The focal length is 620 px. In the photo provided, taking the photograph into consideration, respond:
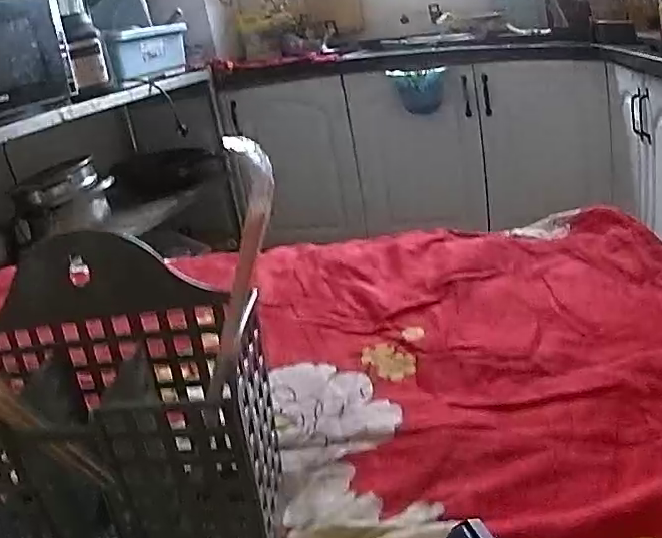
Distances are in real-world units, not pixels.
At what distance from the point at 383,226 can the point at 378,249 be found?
1.440 metres

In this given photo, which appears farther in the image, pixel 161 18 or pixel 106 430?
pixel 161 18

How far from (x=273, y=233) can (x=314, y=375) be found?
177.0 cm

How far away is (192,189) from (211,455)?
5.538ft

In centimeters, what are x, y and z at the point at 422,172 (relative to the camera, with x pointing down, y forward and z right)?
(-30.9, 194.2, 29.5)

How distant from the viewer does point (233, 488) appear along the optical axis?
0.793ft

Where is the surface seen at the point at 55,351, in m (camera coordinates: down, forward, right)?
(0.041, 0.297, -0.143)

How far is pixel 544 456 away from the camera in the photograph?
31.2 cm

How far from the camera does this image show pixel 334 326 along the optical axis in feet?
1.619

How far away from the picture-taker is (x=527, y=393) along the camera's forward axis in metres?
0.370

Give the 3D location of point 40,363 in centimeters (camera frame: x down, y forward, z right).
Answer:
(4.8, 30.2, -15.5)

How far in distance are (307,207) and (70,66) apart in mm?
967

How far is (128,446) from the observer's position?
236mm

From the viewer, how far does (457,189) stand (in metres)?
1.939

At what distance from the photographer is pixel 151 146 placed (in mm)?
2145

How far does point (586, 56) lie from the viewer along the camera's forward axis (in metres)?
1.654

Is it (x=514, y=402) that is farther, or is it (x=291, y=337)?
(x=291, y=337)

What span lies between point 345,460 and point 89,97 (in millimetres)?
1339

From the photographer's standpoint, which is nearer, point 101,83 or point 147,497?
point 147,497

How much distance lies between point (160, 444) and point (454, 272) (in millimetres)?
353

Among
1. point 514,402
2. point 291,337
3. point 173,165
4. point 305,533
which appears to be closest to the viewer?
point 305,533

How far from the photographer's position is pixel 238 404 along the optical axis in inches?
8.95

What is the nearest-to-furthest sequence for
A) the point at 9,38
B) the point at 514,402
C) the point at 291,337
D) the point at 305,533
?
1. the point at 305,533
2. the point at 514,402
3. the point at 291,337
4. the point at 9,38
